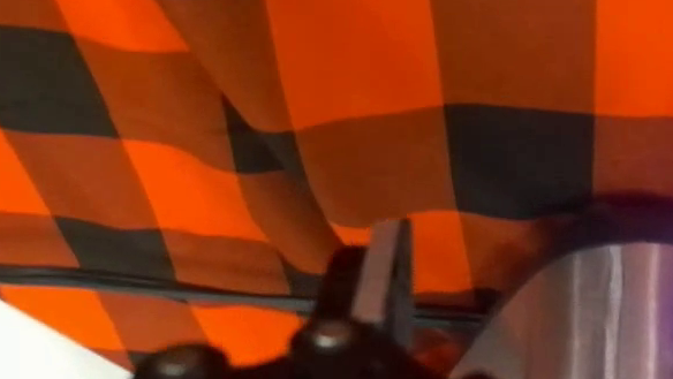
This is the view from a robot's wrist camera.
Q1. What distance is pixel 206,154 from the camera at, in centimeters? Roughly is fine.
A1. Pixel 206,154 sits about 25 cm away.

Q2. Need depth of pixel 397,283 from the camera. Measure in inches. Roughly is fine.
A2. About 5 in from the camera.

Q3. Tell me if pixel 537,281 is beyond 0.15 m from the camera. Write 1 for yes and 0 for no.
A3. 1

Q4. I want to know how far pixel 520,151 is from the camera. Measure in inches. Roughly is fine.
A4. Around 9 in.

